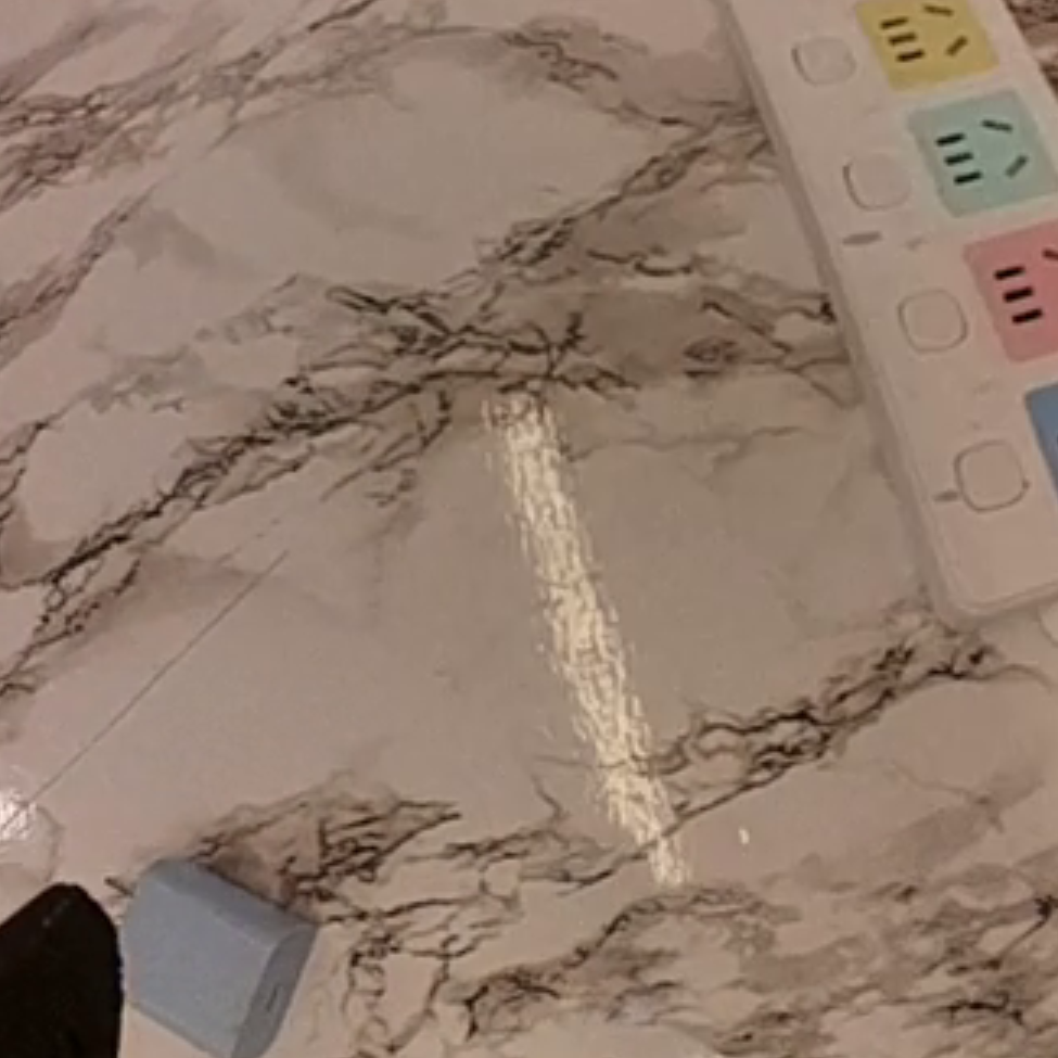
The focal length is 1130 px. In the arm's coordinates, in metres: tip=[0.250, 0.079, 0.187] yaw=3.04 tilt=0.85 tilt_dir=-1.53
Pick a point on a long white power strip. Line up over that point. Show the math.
Long white power strip: pixel (1046, 447)
Where the gripper would land: (709, 877)
Error right in the picture ~ 0.088 m
Error up in the picture ~ 0.095 m
Picture right, in the arm's axes = (cos(yaw), sin(yaw)) = (cos(3.04), sin(3.04)) = (-0.995, 0.101)
Picture up, in the arm's axes = (-sin(yaw), cos(yaw)) = (-0.101, -0.995)
Move = error right * picture right + error up * picture up = 0.088 * (-0.995, 0.101) + 0.095 * (-0.101, -0.995) = (-0.097, -0.086) m
New position = tip + move = (0.250, 0.079) + (-0.097, -0.086) = (0.153, -0.007) m
Distance to move = sqrt((-0.097)**2 + (-0.086)**2) = 0.130 m
Lined up to begin with (within 0.02 m)? 0.130 >= 0.02, so no
